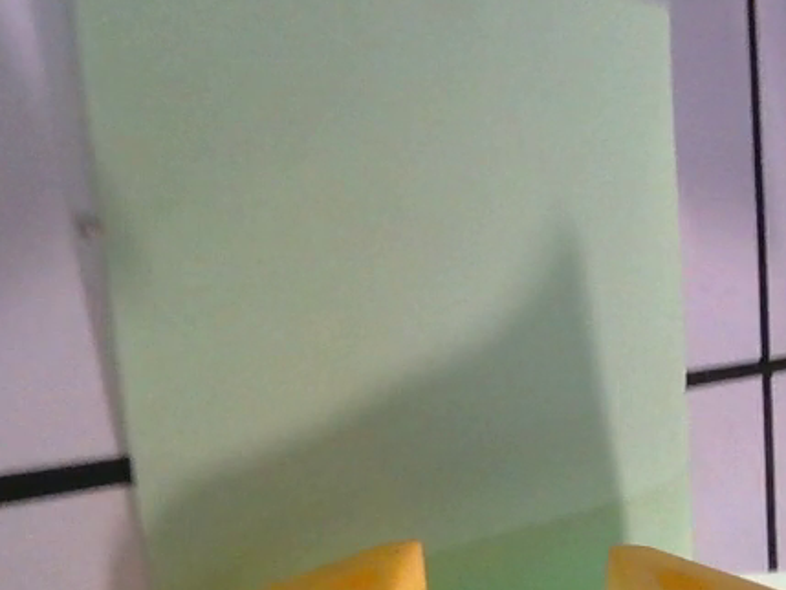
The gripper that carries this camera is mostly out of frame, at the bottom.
The paper at 385,184: left or right of the hand?
left

Give the vertical distance between the gripper's pointing direction and the paper at 385,184 in the hand-mounted camera view. Give it in mm.
40 up

The paper at 385,184: still ahead of the fingertips after they advance 62 millimetres in the direction they face? Reply YES or NO.
NO

